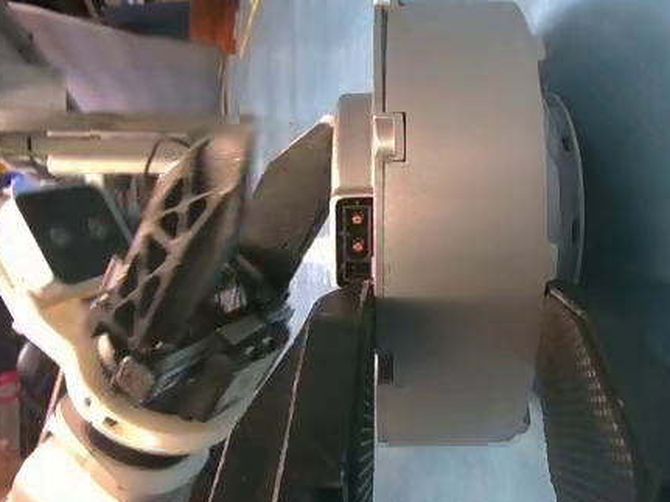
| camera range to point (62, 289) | 20.5 centimetres |
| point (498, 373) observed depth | 9.4 centimetres |
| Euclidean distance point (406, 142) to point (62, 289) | 15.2 centimetres |
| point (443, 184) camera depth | 9.0 centimetres |
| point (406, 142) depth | 9.2 centimetres |
